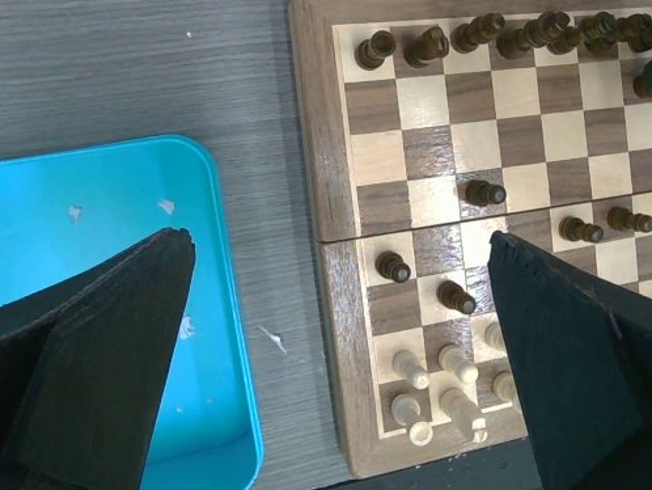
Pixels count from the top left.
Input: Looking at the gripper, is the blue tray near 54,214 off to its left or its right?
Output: left
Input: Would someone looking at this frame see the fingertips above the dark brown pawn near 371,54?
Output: no
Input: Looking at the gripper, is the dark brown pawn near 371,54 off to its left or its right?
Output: right
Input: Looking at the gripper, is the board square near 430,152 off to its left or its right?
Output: right
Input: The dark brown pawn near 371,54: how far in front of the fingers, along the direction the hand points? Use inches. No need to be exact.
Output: 6 in
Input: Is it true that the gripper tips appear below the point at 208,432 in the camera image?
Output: no
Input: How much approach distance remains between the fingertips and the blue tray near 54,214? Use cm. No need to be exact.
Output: 8 cm
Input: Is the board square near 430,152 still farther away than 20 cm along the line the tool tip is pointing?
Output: no
